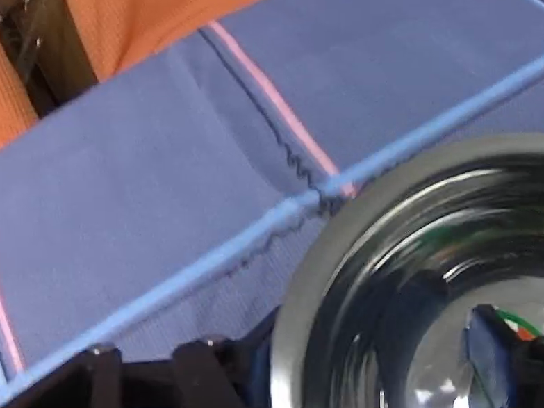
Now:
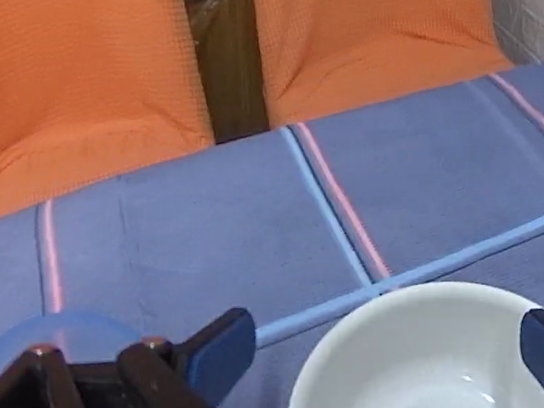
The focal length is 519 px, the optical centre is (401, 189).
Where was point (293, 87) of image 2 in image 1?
[122, 66]
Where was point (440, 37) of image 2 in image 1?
out of view
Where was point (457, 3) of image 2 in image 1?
out of view
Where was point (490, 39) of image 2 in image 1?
out of view
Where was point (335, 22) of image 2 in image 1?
out of view
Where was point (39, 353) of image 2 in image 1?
on the gripper
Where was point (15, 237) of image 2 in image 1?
out of view
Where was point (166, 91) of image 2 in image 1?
out of view
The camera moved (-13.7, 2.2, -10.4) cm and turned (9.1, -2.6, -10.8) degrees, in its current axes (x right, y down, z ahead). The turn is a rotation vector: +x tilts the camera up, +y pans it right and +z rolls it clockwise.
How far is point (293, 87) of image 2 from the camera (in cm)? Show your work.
Same point in image 1: (122, 66)
Lens distortion: too large to triangulate
Depth by eye ≈ 70.7 cm
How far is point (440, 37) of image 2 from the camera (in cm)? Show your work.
Same point in image 1: out of view, so can't triangulate
Depth by eye ≈ 81.6 cm
